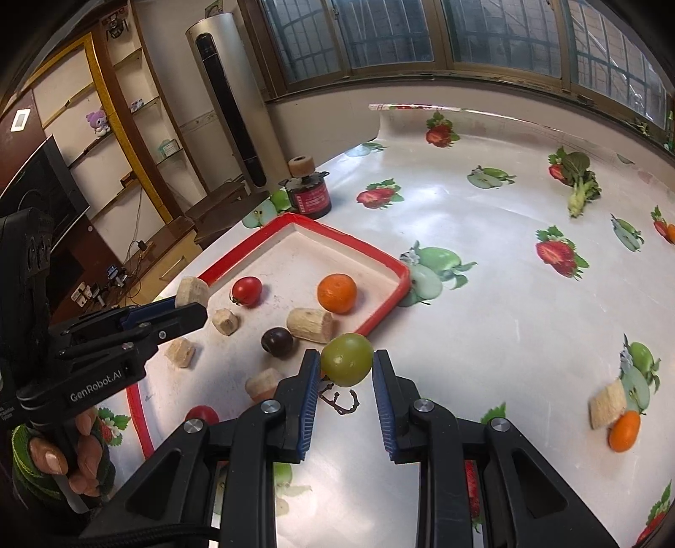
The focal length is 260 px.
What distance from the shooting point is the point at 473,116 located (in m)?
0.381

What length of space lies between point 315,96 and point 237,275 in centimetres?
167.8

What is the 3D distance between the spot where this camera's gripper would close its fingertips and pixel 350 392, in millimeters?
77

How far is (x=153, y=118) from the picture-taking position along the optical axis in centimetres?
118.1

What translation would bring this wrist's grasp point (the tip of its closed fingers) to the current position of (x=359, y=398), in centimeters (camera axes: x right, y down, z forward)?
(1.0, 4.7, 5.9)

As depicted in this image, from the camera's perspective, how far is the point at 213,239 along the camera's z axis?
41.54 inches

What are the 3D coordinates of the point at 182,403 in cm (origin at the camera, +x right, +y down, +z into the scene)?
(-16.5, 11.5, 20.8)

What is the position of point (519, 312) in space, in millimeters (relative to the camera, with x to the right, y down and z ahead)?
(160, 20, 197)

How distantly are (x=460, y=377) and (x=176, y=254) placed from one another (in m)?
1.808

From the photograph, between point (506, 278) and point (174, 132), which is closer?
point (506, 278)

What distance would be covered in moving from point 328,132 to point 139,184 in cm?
146.5

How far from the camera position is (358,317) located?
0.235 m

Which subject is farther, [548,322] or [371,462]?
[548,322]

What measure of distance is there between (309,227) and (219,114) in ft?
5.933

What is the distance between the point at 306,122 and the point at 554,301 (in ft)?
6.392

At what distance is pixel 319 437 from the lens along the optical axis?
0.173 meters

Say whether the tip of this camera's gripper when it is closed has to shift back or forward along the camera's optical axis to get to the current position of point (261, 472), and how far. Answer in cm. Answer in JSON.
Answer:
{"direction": "back", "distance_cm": 8.1}

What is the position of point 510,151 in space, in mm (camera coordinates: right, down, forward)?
(322, -270, 374)

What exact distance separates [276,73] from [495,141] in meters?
1.899

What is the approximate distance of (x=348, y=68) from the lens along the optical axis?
1.184m

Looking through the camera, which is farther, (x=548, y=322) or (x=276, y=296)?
(x=276, y=296)

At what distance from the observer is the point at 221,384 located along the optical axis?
0.216 meters

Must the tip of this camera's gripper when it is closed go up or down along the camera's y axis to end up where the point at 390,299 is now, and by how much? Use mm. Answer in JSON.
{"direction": "up", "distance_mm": 29}

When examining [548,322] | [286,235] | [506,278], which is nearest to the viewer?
[548,322]

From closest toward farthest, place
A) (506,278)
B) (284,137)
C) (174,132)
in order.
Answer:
1. (506,278)
2. (174,132)
3. (284,137)

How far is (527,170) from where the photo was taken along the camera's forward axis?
1.144ft

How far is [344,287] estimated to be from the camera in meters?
0.225
